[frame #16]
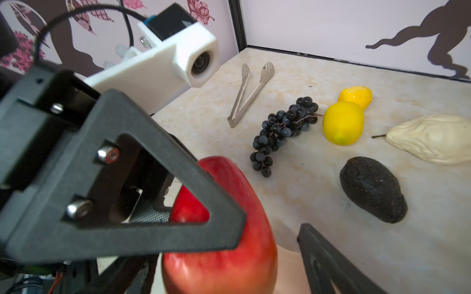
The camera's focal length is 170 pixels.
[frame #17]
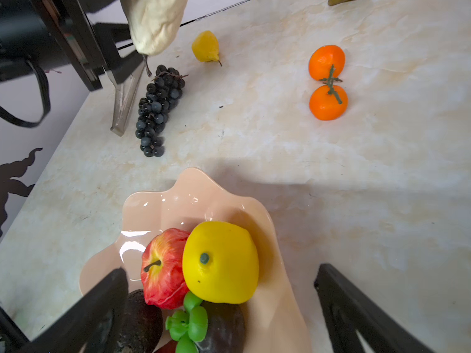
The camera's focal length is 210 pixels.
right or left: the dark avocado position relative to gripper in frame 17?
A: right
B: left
B
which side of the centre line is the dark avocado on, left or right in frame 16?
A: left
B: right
B
